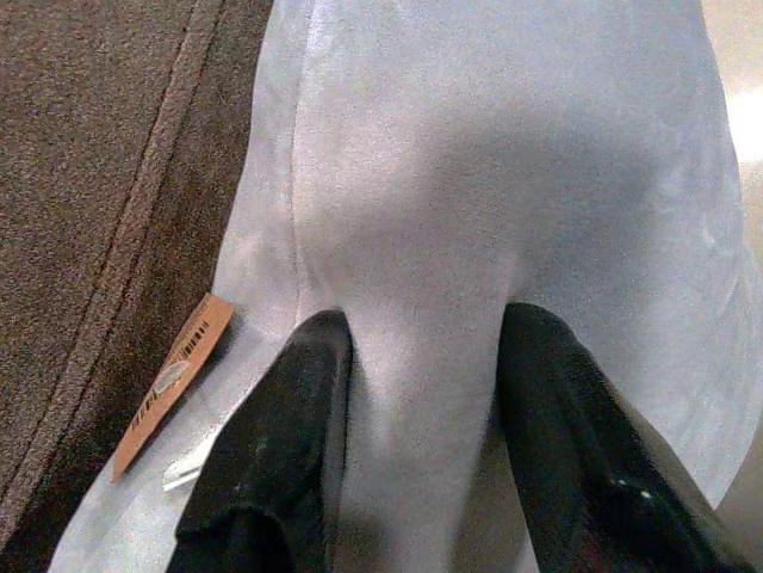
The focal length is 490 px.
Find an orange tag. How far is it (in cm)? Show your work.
Location: (208, 321)
Edge pixels: (113, 479), (221, 299)
Size in the image = sqrt((221 - 113)**2 + (479 - 299)**2) = 210 px
Real size ~ 5.2 cm
Distance from the camera = focal length * real size / size in the image = 490 * 5.2 / 210 = 12.1 cm
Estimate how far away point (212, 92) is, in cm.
12.3
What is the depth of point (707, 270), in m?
0.114
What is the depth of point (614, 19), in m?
0.097
